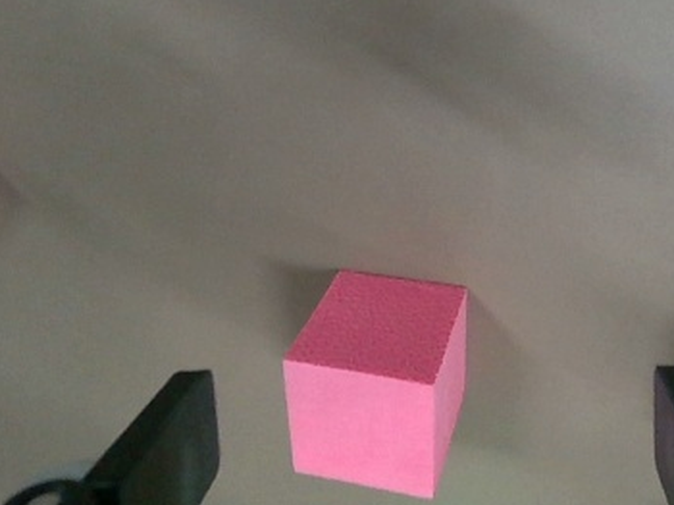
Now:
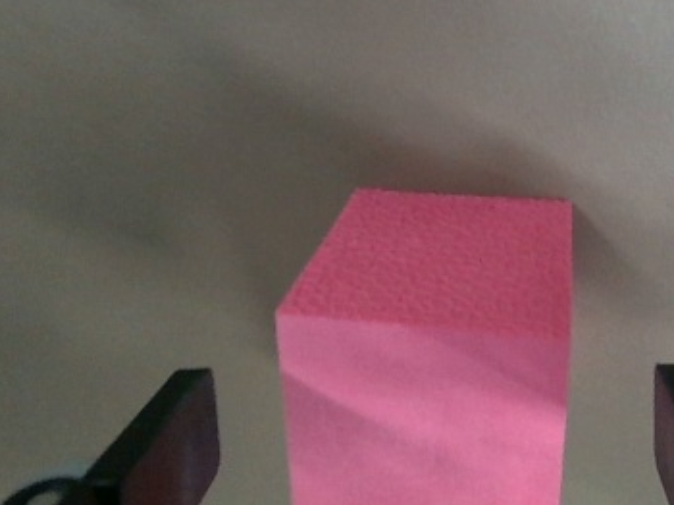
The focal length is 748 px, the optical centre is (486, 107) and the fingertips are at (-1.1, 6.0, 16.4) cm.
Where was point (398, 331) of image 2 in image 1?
[350, 374]
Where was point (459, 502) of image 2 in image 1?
[380, 463]
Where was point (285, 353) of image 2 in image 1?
[287, 379]
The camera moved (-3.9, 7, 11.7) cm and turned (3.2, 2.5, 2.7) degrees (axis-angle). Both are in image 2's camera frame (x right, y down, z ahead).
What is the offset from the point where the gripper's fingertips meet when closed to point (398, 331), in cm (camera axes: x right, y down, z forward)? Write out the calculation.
Match in image 1: (350, 374)
Lens distortion: small
Corrected for the turn = (350, 374) rotated by (-3.2, -2.5, -2.7) degrees = (327, 432)
Shift in y = 432 - 331 = 101 px
Pixels from centre = 432 - 107 = 325 px
Depth = (focal length * move down - pixels from centre * move ahead) / shift = (748 * 7 - 325 * 11.7) / 101 = (5236 - 3802.5) / 101 = 1433.5 / 101 = 14.2 cm
Right of the camera = (x - centre x) * depth / focal length = (398 - 486) * 14.2 / 748 = -1.7 cm
Down from the camera = (y - centre y) * depth / focal length = (331 - 107) * 14.2 / 748 = 4.3 cm
From the fingertips = (right, down, depth) - fingertips = (-1.7, 4.3, 14.2) - (-1.1, 6.0, 16.4) = (-0.6, -1.7, -2.2) cm
Between the fingers? no
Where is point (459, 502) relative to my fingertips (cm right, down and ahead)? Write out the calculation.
Match in image 1: (380, 463)
Lens distortion: small
Corrected for the turn = (380, 463) rotated by (-3.2, -2.5, -2.7) degrees = (361, 524)
Shift in x = 361 - 459 = -98 px
Pixels from centre = 361 - 486 = -125 px
Depth = (focal length * move right - pixels from centre * move ahead) / shift = (748 * (-3.9) - (-125) * 11.7) / (-98) = (-2917.2 - (-1462.5)) / (-98) = -1454.7 / (-98) = 14.8 cm
Right of the camera = (x - centre x) * depth / focal length = (459 - 486) * 14.8 / 748 = -0.5 cm
Down from the camera = (y - centre y) * depth / focal length = (502 - 107) * 14.8 / 748 = 7.8 cm
From the fingertips = (right, down, depth) - fingertips = (-0.5, 7.8, 14.8) - (-1.1, 6.0, 16.4) = (0.6, 1.8, -1.6) cm
Between the fingers? maybe
